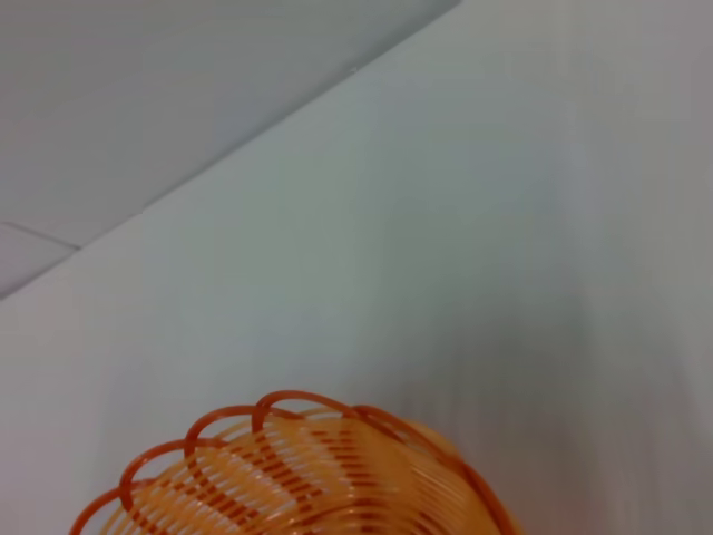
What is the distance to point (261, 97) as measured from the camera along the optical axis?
383 mm

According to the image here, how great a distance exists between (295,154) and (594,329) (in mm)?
213

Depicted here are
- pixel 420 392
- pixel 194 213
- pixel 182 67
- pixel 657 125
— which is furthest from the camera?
pixel 194 213

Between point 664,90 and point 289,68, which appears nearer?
point 664,90

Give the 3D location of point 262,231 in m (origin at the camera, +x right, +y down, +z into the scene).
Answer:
(-0.059, -0.022, 0.390)

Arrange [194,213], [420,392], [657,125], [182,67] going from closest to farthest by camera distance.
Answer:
[657,125] → [420,392] → [182,67] → [194,213]

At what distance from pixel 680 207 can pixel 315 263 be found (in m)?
0.18

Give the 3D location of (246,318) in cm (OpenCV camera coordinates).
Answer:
(-6.5, 2.7, 37.6)

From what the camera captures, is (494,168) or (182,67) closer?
(494,168)

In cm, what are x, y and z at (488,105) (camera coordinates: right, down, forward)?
(5.6, -7.3, 30.2)

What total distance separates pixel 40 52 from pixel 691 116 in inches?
11.64

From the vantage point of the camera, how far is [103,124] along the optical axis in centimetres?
39.3

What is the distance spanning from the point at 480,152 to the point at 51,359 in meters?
0.39

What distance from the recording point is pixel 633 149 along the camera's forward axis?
0.815ft

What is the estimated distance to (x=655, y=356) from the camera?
221 mm

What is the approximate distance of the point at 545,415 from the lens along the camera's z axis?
0.24 metres

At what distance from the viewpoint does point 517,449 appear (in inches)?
9.58

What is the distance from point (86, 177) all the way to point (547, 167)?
0.31 meters

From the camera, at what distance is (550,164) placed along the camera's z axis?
0.887 feet

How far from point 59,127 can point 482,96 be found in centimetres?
24.5

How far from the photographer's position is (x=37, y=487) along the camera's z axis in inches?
18.87

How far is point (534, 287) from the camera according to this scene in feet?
0.85

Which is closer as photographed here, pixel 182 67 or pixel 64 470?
pixel 182 67
